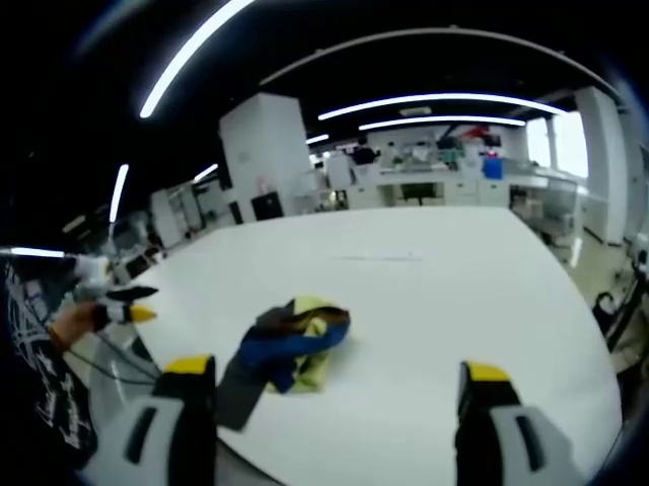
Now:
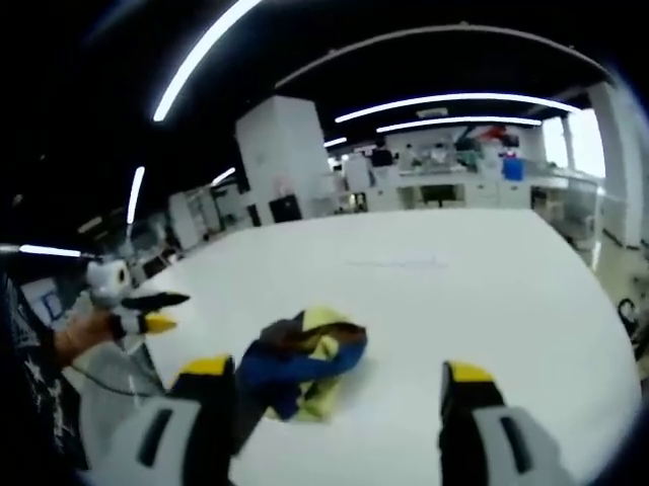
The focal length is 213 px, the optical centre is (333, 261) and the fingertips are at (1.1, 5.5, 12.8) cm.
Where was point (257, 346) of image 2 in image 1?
[254, 331]
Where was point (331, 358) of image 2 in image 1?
[321, 336]
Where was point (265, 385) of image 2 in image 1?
[264, 363]
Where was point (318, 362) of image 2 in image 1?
[311, 339]
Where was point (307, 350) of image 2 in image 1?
[300, 331]
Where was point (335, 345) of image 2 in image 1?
[323, 325]
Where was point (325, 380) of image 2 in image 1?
[317, 354]
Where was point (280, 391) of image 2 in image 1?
[278, 367]
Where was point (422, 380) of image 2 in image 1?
[407, 357]
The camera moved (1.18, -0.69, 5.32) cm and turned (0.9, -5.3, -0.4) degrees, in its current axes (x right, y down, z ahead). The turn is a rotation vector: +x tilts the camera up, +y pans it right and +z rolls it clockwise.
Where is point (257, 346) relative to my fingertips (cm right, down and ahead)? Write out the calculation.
Match in image 1: (254, 331)
Lens distortion: small
Without the rotation = (254, 331) rotated by (-0.9, 5.3, 0.4) degrees = (275, 332)
Parallax in x = 275 − 257 = 18 px
Pixels from centre = 275 − 333 = -58 px
Depth = (focal length × move right − pixels from centre × move ahead) / parallax = (213 × 1.18 − (-58) × 5.32) / 18 = (251.34 − (-308.56)) / 18 = 559.9 / 18 = 31.1 cm
Right of the camera ≈ -12.3 cm
Down from the camera ≈ 13.9 cm
From the fingertips = (right, down, depth) − fingertips = (-12.3, 13.9, 31.1) − (1.1, 5.5, 12.8) = (-13.4, 8.4, 18.3) cm
Between the fingers? no
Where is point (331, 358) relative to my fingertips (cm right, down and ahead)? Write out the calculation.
Match in image 1: (321, 336)
Lens distortion: too large to triangulate
Depth by eye ≈ 25.6 cm
Right of the camera ≈ -0.2 cm
Down from the camera ≈ 12.6 cm
From the fingertips = (right, down, depth) − fingertips = (-0.2, 12.6, 25.6) − (1.1, 5.5, 12.8) = (-1.3, 7.1, 12.8) cm
Between the fingers? no
